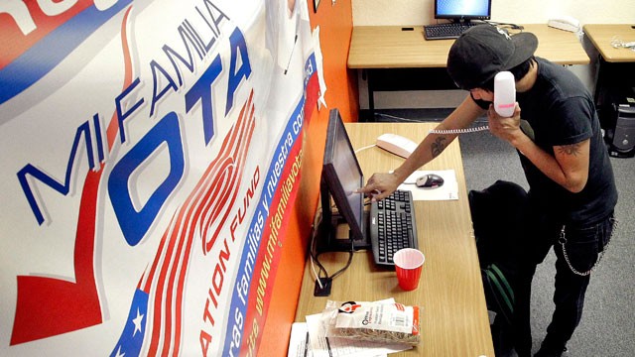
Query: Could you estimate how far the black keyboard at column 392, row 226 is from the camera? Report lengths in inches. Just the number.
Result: 89.8
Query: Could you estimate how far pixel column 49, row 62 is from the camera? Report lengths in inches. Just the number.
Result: 43.1
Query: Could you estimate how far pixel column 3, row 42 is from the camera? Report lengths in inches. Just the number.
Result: 41.8
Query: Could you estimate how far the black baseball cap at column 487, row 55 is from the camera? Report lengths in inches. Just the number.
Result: 78.8
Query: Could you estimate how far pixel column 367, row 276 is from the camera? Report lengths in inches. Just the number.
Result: 85.0
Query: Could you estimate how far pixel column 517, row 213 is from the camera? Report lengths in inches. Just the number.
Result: 93.6
